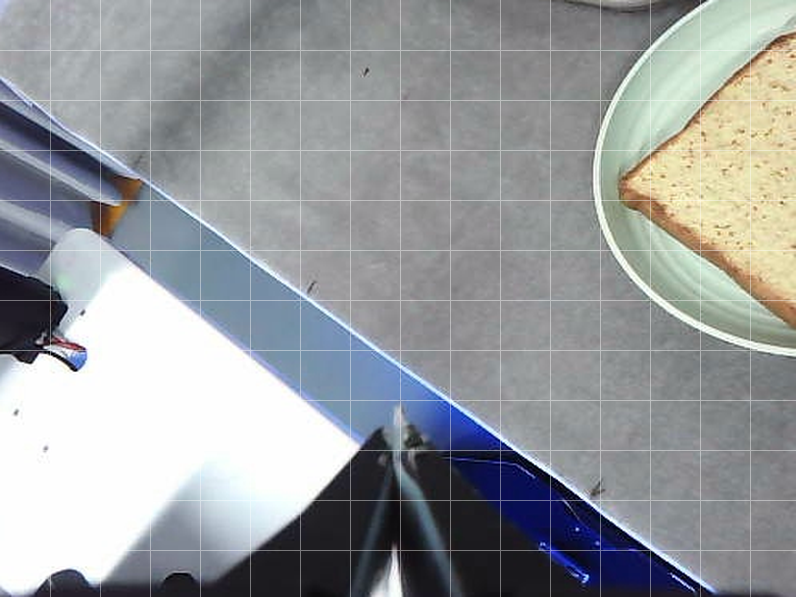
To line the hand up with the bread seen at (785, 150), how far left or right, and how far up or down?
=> Shift 17.9 cm right and 1.8 cm up.
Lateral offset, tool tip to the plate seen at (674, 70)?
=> Maybe 14.5 cm right.
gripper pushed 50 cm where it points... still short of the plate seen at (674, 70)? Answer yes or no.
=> No
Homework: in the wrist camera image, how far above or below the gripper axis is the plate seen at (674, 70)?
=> Should be 5.0 cm up.
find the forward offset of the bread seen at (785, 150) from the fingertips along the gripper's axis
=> 22.3 cm forward.
